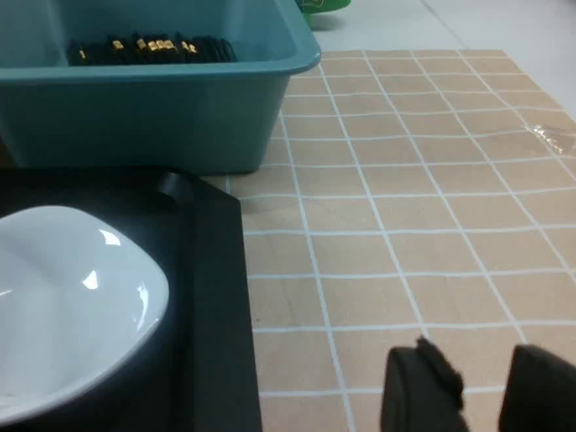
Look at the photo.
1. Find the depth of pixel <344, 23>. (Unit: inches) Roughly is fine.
29
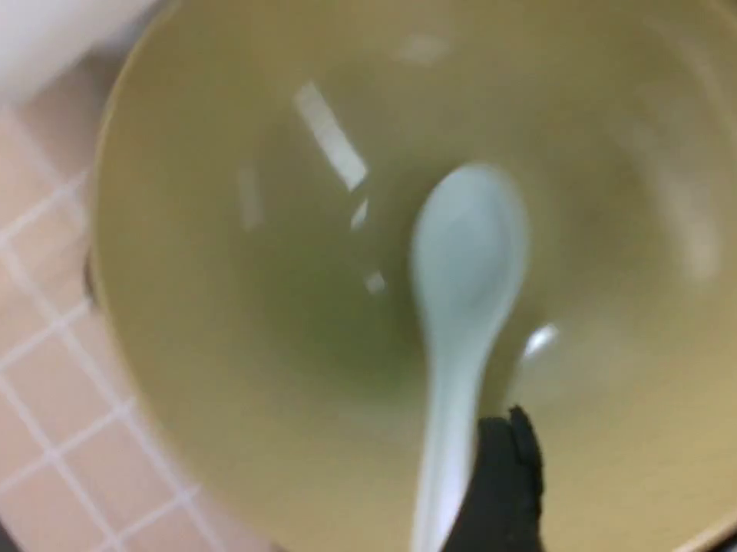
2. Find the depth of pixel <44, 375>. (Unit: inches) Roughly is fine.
13
